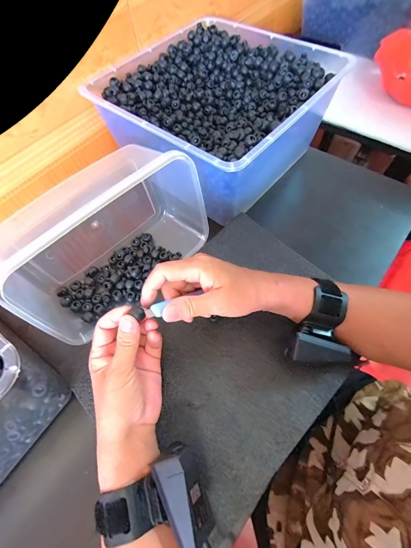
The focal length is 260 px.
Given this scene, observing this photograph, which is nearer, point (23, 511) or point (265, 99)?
point (23, 511)

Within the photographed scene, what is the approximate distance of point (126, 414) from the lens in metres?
0.236

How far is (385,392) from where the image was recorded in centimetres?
41.3

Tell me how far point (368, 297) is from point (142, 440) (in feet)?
0.884

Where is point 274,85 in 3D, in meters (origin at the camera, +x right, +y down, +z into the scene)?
(0.112, -0.305, 0.425)

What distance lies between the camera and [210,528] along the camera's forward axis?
214 mm

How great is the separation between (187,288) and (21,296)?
0.174m

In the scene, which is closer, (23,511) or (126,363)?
(126,363)

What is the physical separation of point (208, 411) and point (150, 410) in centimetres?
7.1

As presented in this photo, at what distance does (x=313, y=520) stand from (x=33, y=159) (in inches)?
23.32

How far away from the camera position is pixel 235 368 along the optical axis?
31.4 cm

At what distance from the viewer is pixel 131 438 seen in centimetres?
23.6

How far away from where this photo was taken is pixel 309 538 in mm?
272

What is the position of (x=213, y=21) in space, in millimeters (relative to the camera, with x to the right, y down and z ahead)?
(14, -451, 469)

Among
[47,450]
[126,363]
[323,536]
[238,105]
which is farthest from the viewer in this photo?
[238,105]

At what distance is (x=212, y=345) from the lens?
12.94 inches

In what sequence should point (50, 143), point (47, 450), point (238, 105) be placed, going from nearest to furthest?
point (47, 450) < point (50, 143) < point (238, 105)

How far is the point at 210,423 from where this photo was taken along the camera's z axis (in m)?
0.289

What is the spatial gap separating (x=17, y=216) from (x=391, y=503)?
446 mm

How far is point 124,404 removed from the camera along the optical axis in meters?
0.237

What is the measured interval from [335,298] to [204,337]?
16.0cm

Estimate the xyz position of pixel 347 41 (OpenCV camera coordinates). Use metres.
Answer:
(0.338, -0.554, 0.626)

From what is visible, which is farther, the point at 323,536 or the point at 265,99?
the point at 265,99
